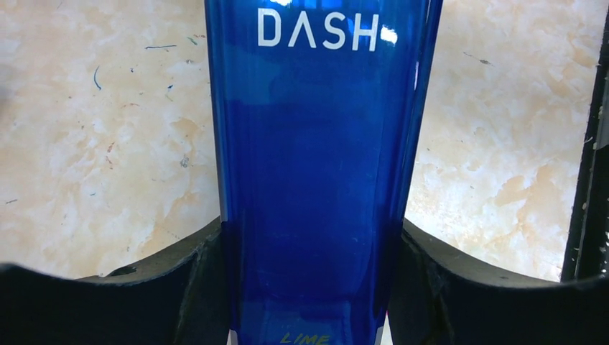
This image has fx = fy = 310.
Say which is nearer to the lens: the surface at <431, 126> or the surface at <430, 317>. -> surface at <430, 317>
Say which is nearer to the lens: the surface at <377, 325> or the surface at <21, 187>. -> surface at <377, 325>
Say which is nearer to the lens: the surface at <98, 245> or the surface at <59, 93>. -> surface at <98, 245>
Now find how far the surface at <430, 317> is from the surface at <59, 93>. Measure in inches. Leave out the unit. -> 11.4
Is it more than 4 in from the camera to the surface at <73, 150>? -> yes
Please compute the straight-line distance between the surface at <431, 126> and the surface at <98, 245>. Measure in inches. Leave out the unit. -> 9.7
Please determine how far apart the surface at <21, 187> and the surface at <73, 150> are. Measure in inches. Leave out the unit. -> 1.6
